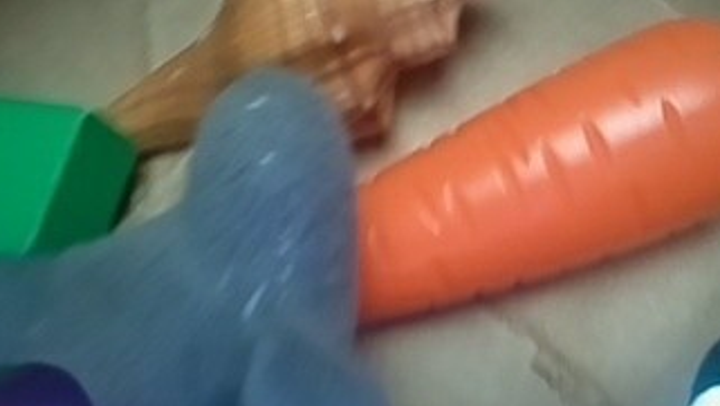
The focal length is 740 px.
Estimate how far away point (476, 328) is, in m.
0.116
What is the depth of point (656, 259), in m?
0.116
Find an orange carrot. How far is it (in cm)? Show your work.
Pixel: (656, 133)
Edges: (626, 38), (699, 221)
Apparent size = √((699 − 626)² + (221 − 38)²) = 197 px
True size ≈ 2.8 cm
Depth = focal length × true size ÷ apparent size = 740 × 2.8 ÷ 197 = 10.5 cm
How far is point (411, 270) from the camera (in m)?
0.105
